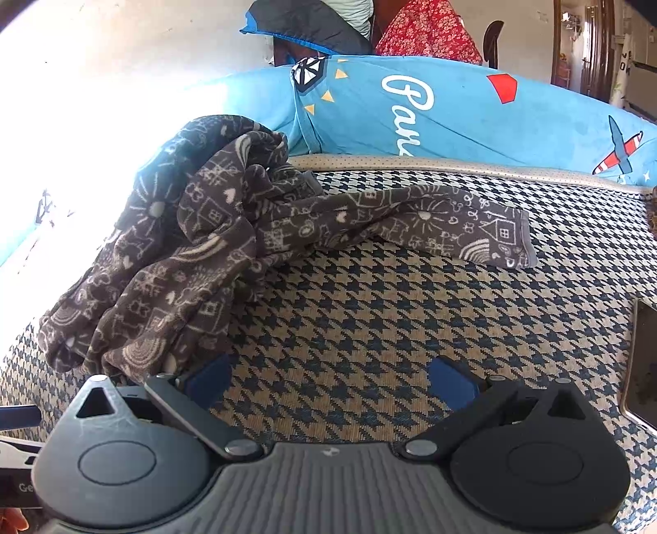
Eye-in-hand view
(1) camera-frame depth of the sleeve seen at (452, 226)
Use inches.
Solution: 13.0 inches
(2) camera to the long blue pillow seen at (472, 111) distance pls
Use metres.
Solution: 0.400 metres
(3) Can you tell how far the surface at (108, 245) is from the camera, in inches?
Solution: 9.7 inches
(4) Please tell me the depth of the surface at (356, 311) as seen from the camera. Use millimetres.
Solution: 278 millimetres
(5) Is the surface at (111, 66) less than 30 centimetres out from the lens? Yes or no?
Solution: no
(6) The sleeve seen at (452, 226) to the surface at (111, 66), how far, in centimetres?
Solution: 116.0 centimetres
